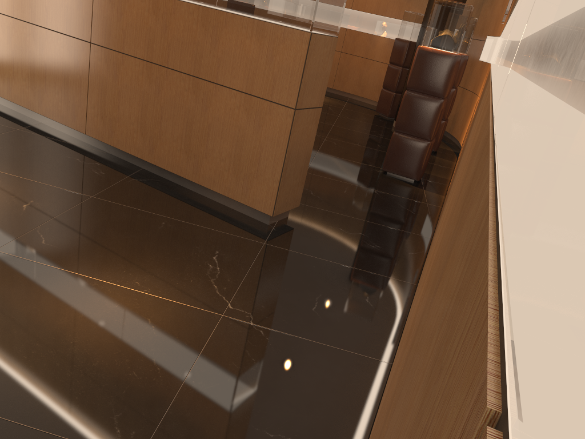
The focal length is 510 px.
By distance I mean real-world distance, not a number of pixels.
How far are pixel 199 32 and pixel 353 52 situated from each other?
822 centimetres

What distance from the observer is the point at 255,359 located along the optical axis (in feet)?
8.00

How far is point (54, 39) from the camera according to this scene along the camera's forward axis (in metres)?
4.67

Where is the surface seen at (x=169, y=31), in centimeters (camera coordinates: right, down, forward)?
(-96, -147, 396)

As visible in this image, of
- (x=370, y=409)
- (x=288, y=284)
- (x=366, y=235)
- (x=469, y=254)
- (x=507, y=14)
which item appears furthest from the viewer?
(x=507, y=14)

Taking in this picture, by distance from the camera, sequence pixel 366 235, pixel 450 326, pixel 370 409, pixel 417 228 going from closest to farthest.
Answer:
1. pixel 450 326
2. pixel 370 409
3. pixel 366 235
4. pixel 417 228

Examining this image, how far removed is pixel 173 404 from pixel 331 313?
1166mm

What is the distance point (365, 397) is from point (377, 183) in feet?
11.8

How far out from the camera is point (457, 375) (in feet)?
0.86

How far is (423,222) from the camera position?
4.78 m

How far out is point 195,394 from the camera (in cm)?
215

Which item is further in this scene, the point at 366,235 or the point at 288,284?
the point at 366,235

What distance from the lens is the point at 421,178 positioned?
249 inches

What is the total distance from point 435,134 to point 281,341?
13.0 feet

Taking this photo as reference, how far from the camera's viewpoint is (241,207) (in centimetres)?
406

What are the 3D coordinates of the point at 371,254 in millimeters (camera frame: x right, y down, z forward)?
(604, 264, 3866)

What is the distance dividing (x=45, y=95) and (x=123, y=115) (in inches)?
42.5

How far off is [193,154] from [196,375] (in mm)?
2264

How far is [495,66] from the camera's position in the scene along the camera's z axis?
2878 mm

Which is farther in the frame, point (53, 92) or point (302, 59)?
point (53, 92)

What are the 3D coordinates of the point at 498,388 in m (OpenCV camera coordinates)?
(0.08, 0.06, 0.19)

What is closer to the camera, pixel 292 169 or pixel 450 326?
pixel 450 326

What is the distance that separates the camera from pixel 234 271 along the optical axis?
3174 mm
